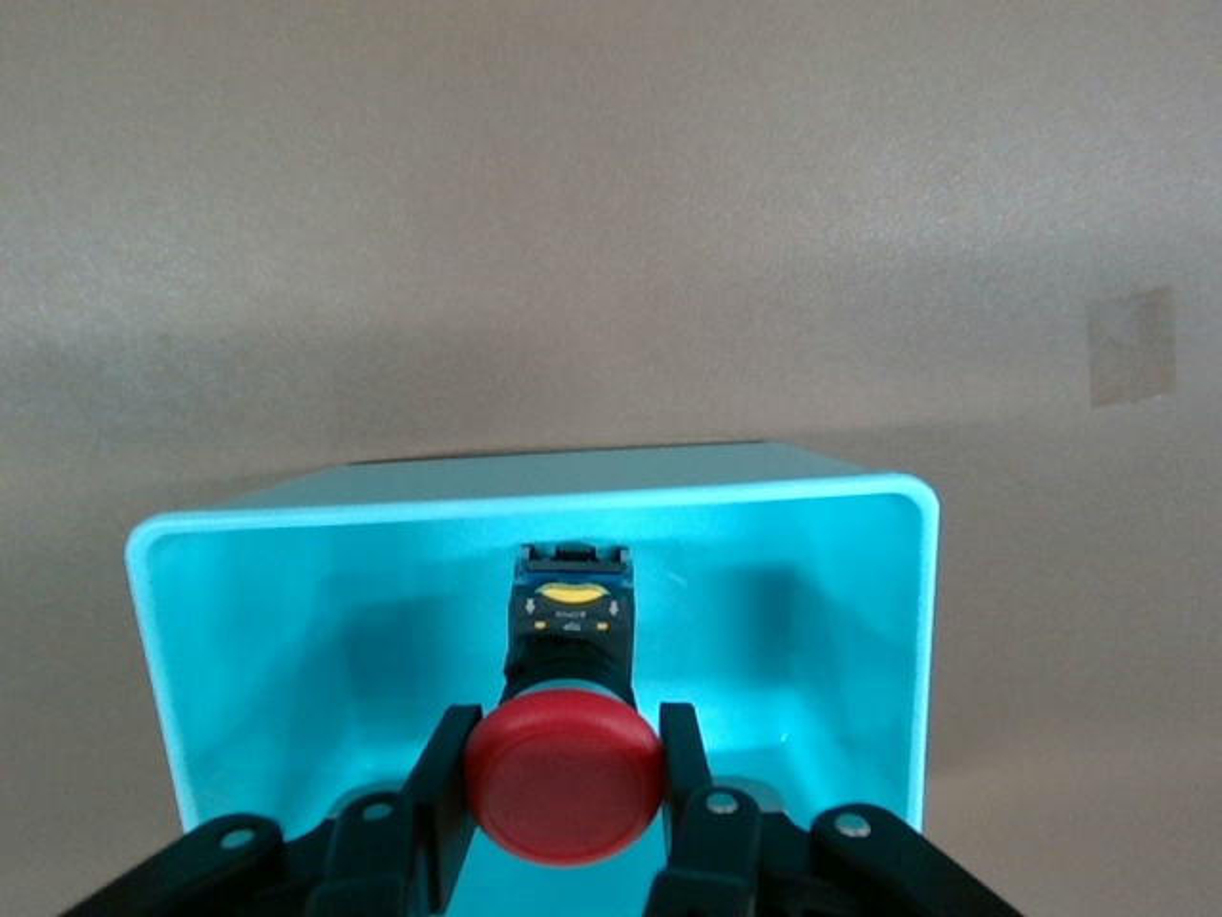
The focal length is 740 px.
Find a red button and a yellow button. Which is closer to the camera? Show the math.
Red button: pixel (562, 765), depth ≈ 12.9 cm
Yellow button: pixel (569, 593), depth ≈ 16.1 cm
Compare the depths: 12.9 < 16.1
Closer: red button
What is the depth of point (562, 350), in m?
0.191
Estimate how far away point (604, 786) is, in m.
0.130
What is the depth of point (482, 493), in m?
0.133
